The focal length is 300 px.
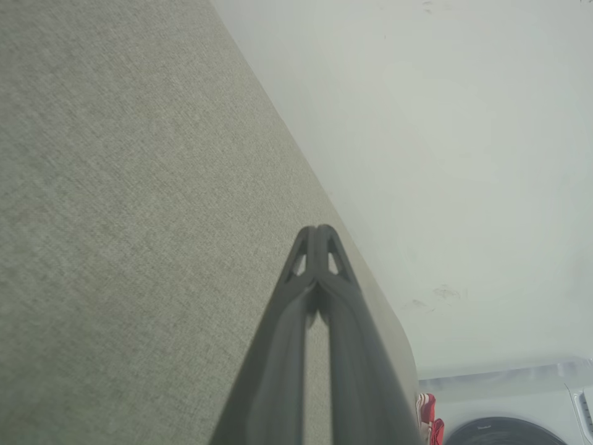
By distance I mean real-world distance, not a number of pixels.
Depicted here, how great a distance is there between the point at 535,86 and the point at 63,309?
0.70 m

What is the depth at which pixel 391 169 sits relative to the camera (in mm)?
652

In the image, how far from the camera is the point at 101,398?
0.486ft

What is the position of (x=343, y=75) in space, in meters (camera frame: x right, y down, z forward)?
(0.088, -0.279, 0.554)

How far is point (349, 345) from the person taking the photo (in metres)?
0.06

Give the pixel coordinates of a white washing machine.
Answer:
(556, 395)

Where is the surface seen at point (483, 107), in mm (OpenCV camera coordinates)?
(356, -221, 529)

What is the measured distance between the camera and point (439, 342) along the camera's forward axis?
1.02 metres

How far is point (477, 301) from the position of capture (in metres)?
0.85

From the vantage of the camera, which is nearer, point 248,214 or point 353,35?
point 248,214

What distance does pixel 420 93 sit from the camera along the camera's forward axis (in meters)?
0.54

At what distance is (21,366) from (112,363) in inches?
1.41

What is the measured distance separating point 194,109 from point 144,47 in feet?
0.17

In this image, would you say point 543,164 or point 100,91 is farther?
point 543,164

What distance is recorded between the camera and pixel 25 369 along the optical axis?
5.10 inches

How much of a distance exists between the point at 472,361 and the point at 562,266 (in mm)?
524

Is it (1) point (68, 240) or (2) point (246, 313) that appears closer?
(1) point (68, 240)

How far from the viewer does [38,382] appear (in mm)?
132
